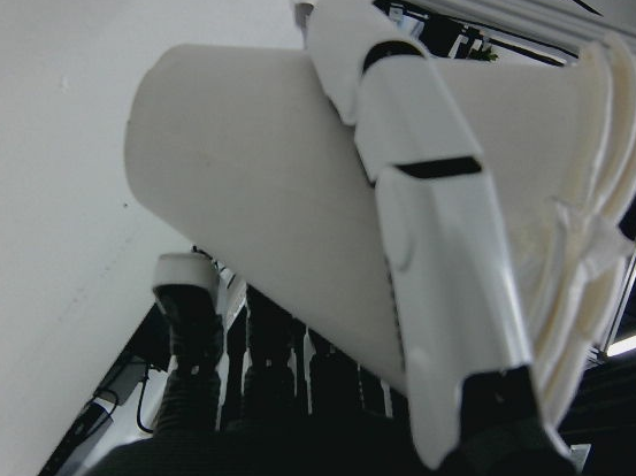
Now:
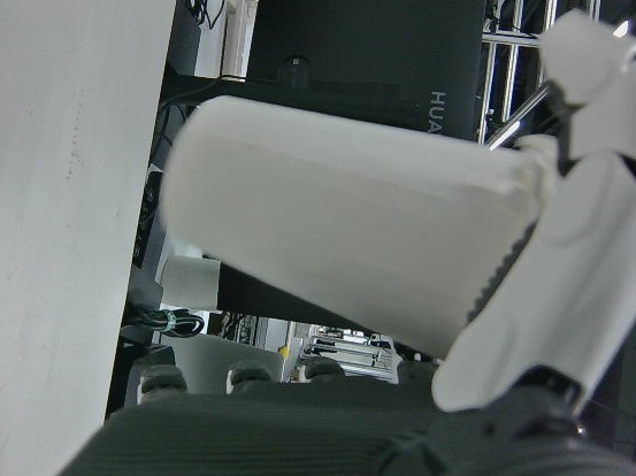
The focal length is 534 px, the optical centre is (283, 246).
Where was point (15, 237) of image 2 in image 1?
out of view
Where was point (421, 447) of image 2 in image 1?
on the gripper
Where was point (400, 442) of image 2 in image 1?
on the gripper
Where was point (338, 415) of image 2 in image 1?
on the gripper
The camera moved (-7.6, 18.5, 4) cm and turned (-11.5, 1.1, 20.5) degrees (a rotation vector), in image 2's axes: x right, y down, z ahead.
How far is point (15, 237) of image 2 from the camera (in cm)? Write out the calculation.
In image 1: out of view, so can't triangulate
Depth ≈ 31.6 cm
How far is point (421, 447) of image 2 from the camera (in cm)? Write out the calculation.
In image 1: it moves with the camera, so can't triangulate
Depth ≈ 7.9 cm
